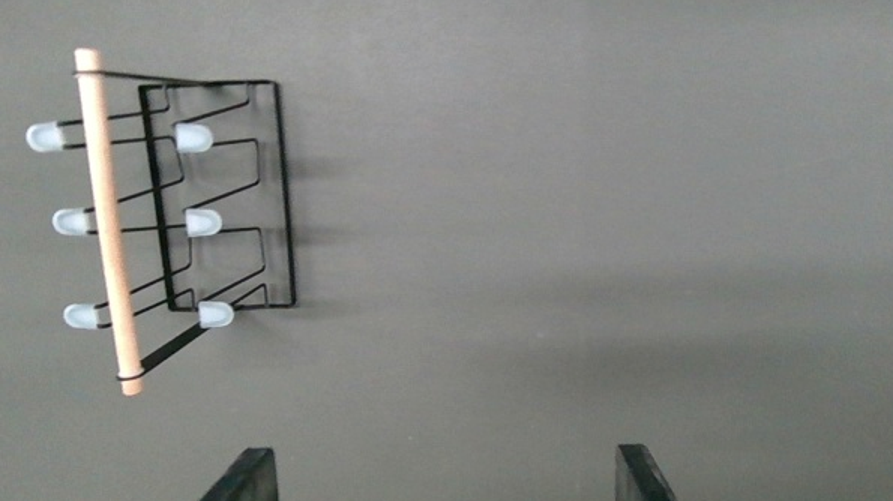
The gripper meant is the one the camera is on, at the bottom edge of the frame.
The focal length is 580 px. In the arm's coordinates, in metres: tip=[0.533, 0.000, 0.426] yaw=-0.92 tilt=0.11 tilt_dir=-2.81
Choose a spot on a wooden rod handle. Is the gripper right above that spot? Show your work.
Wooden rod handle: at (87, 59)
Spot straight below the gripper: (489, 242)
Offset right in the picture ~ -0.246 m
Offset up in the picture ~ 0.154 m
Picture right, in the arm's axes = (cos(yaw), sin(yaw)) = (cos(-0.92), sin(-0.92)) = (0.606, -0.796)
Picture up, in the arm's axes = (-sin(yaw), cos(yaw)) = (0.796, 0.606)
Move = offset right * picture right + offset up * picture up = -0.246 * (0.606, -0.796) + 0.154 * (0.796, 0.606) = (-0.026, 0.289) m
New position = tip + move = (0.533, 0.000) + (-0.026, 0.289) = (0.507, 0.289) m
Distance to move = sqrt((-0.026)**2 + 0.289**2) = 0.290 m
Lined up (within 0.02 m)? 0.290 >= 0.02, so no
